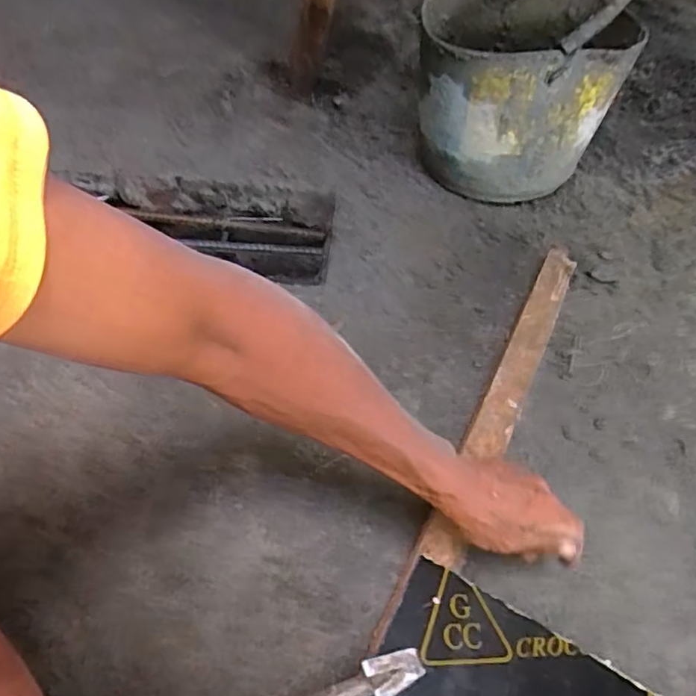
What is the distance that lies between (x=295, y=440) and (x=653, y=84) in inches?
43.78

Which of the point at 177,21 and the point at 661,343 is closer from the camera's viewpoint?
the point at 661,343

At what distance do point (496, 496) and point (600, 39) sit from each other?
669 millimetres

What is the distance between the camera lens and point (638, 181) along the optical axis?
3.200ft

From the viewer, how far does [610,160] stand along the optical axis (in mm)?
1014

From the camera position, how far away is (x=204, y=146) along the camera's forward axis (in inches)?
38.12

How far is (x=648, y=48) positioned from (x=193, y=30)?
3.306ft

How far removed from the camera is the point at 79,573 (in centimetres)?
54.2

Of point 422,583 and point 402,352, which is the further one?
point 402,352

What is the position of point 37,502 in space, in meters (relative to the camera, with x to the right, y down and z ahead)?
(-0.310, 0.155, 0.580)

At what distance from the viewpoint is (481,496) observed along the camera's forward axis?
46.2 centimetres

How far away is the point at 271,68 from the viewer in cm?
112.1

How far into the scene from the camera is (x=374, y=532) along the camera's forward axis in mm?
590

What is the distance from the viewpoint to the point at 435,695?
45.7 cm

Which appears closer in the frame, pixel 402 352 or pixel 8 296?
pixel 8 296

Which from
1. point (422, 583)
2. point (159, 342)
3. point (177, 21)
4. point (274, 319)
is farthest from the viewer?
point (177, 21)

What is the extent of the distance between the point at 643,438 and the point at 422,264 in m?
0.379

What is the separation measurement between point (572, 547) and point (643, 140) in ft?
2.797

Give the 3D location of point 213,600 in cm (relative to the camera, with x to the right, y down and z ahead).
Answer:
(-12.5, 23.6, 54.0)

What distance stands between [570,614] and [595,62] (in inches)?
26.89

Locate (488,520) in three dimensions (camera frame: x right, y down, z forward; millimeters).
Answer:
(112, 139, 462)

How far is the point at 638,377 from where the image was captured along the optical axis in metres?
0.730

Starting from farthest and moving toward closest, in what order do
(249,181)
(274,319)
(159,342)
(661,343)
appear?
1. (249,181)
2. (661,343)
3. (274,319)
4. (159,342)
